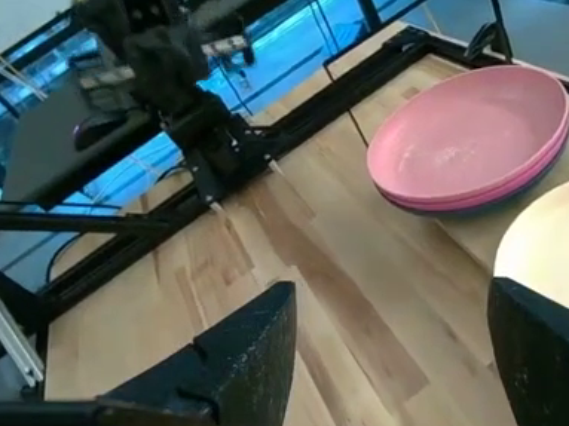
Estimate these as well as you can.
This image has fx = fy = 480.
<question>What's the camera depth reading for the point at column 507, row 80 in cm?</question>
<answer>48 cm</answer>
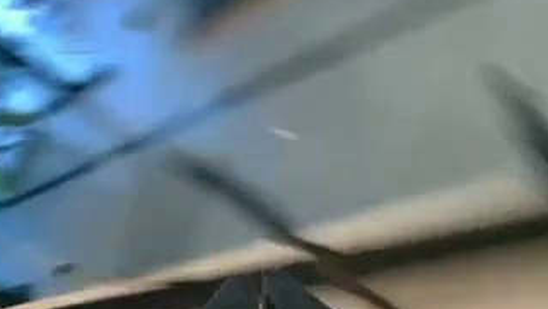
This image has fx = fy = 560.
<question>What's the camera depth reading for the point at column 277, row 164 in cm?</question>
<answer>203 cm</answer>
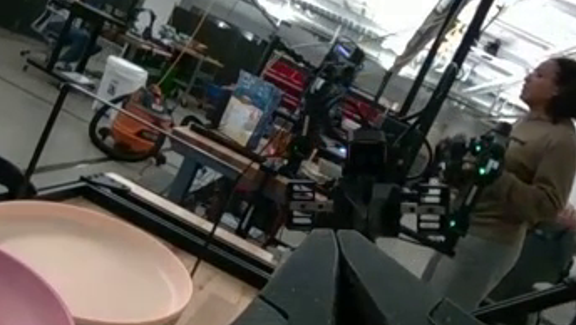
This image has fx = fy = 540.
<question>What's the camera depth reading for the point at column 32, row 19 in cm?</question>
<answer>551 cm</answer>
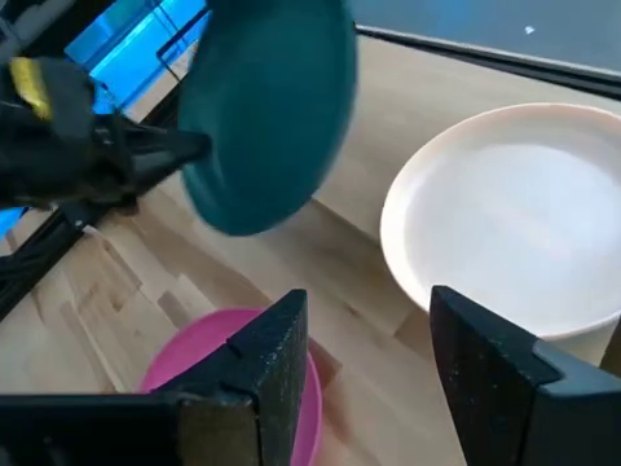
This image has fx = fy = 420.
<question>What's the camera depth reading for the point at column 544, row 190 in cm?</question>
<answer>29 cm</answer>
